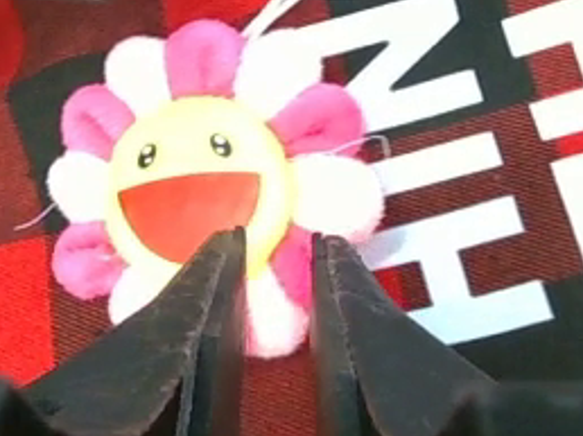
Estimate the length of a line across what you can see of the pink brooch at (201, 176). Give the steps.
Physical size ≈ 6.9 cm
Edges: (64, 143), (379, 219)
Apparent size = √((379 − 64)² + (219 − 143)²) = 324 px
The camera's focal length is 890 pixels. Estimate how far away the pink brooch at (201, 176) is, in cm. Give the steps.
Distance from the camera = focal length × physical size / apparent size = 890 × 6.9 / 324 = 19.0 cm
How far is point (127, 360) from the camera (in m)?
0.090
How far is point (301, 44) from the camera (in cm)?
18.3
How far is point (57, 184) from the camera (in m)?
0.191
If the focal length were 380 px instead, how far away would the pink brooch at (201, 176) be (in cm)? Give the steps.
Distance from the camera = focal length × physical size / apparent size = 380 × 6.9 / 324 = 8.1 cm
